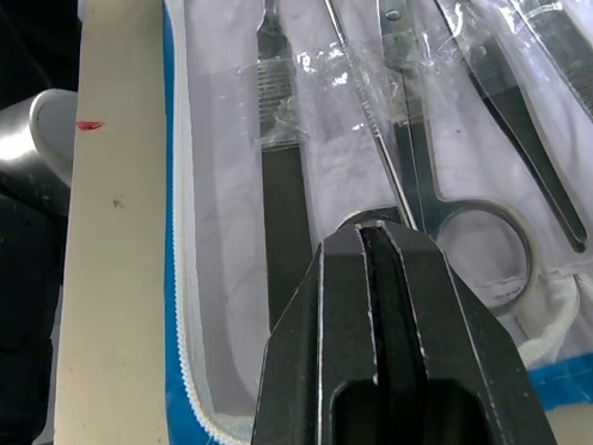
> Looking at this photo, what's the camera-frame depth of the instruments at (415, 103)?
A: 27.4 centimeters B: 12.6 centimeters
B
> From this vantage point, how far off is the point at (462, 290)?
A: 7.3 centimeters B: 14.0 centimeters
A
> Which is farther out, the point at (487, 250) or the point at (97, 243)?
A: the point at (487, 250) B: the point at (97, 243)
B
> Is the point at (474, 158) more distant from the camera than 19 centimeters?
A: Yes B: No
B
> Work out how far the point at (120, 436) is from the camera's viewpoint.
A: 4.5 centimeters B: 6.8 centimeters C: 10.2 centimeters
C
